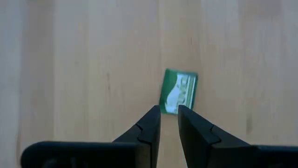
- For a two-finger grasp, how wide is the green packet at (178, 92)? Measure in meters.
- about 0.039 m
